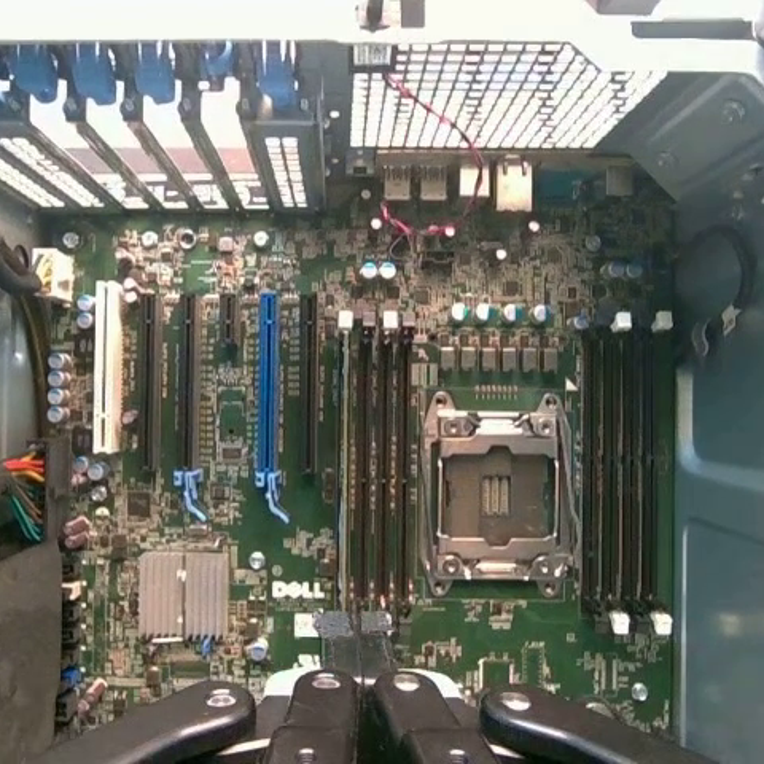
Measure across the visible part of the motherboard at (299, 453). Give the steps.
Physical size ≈ 30.9 cm
Endpoints: (77, 455), (672, 451)
Apparent size = √((672 − 77)² + (455 − 451)²) = 595 px
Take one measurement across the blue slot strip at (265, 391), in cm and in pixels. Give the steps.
Physical size ≈ 11.0 cm
Endpoints: (261, 295), (272, 513)
Apparent size = √((272 − 261)² + (513 − 295)²) = 218 px
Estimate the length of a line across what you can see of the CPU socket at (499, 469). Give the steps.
Physical size ≈ 8.6 cm
Endpoints: (498, 579), (500, 410)
Apparent size = √((500 − 498)² + (579 − 410)²) = 169 px
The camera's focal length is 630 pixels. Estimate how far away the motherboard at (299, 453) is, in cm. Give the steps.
Depth = focal length × physical size ÷ apparent size = 630 × 30.9 ÷ 595 = 32.7 cm
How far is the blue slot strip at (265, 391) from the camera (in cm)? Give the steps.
Depth = focal length × physical size ÷ apparent size = 630 × 11.0 ÷ 218 = 31.8 cm
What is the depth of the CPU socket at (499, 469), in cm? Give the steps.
Depth = focal length × physical size ÷ apparent size = 630 × 8.6 ÷ 169 = 32.1 cm
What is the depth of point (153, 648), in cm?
32.1
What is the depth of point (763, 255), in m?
0.259
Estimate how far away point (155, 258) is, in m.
0.331
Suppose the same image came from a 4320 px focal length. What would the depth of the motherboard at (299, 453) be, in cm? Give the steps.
Depth = focal length × physical size ÷ apparent size = 4320 × 30.9 ÷ 595 = 224.3 cm
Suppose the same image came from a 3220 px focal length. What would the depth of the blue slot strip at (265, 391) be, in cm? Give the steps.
Depth = focal length × physical size ÷ apparent size = 3220 × 11.0 ÷ 218 = 162.5 cm
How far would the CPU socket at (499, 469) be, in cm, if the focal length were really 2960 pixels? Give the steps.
Depth = focal length × physical size ÷ apparent size = 2960 × 8.6 ÷ 169 = 150.6 cm
